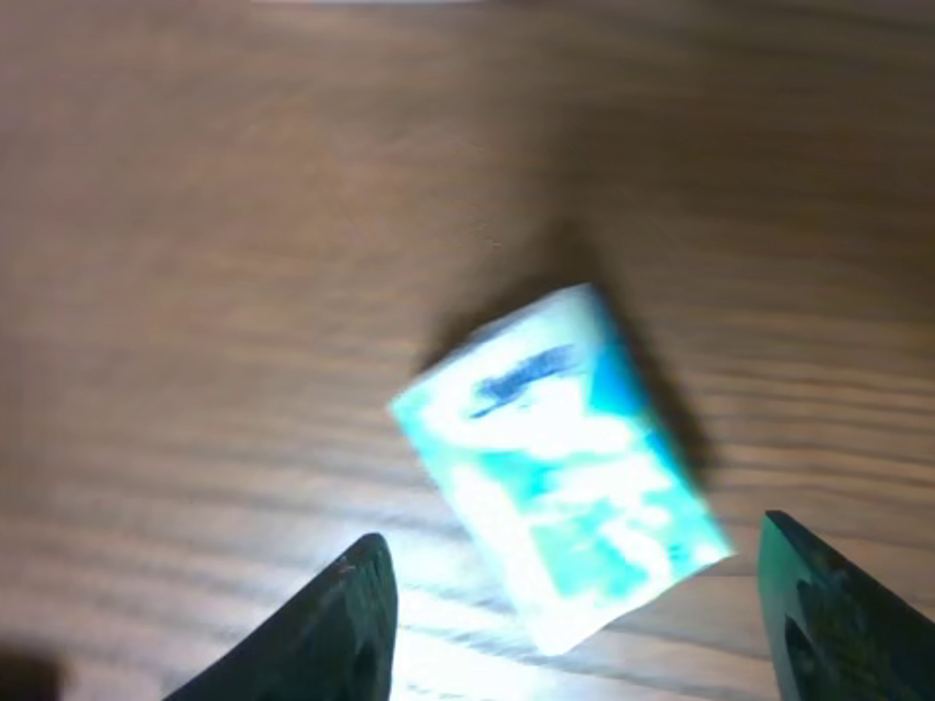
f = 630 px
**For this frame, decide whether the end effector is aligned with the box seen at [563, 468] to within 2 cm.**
yes

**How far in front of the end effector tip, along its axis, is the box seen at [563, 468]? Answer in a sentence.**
Ignoring sideways offset, the box seen at [563, 468] is ahead of the fingertips along the approach axis by 4.2 cm.

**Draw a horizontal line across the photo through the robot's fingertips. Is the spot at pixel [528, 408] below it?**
No.

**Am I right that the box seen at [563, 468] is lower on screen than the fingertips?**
No.

